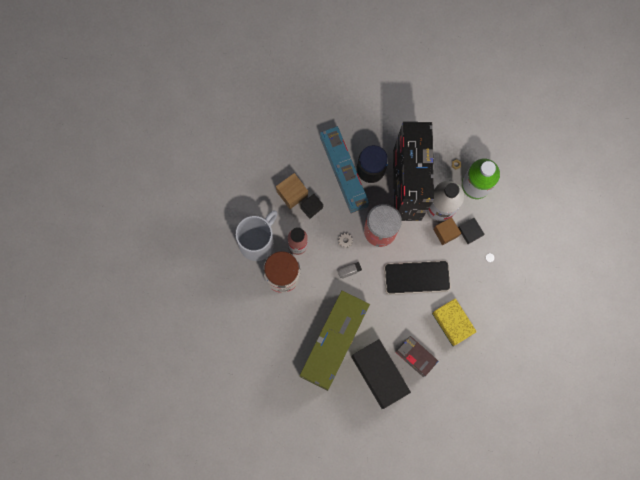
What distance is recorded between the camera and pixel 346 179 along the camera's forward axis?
2.13 m

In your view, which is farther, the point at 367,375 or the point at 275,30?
the point at 275,30

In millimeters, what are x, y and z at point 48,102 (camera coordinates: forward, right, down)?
(2197, -618, -313)

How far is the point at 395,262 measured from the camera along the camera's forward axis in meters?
2.14

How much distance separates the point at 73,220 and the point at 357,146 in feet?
2.15

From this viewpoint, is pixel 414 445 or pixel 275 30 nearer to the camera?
pixel 414 445

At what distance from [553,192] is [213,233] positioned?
30.33 inches

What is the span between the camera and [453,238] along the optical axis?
2130mm

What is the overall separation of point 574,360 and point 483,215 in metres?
0.38

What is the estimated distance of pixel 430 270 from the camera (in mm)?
2132

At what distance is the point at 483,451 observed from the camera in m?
2.07

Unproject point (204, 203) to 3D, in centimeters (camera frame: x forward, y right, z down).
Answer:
(215.9, -25.8, -8.2)

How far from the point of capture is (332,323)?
203.9 centimetres

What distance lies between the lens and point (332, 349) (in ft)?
6.66

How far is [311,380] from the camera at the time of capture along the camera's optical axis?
79.36 inches

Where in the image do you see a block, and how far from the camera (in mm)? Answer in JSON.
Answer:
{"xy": [311, 206], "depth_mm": 2120}

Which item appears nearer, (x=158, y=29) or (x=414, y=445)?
(x=414, y=445)

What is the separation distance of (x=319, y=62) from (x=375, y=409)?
0.80 metres
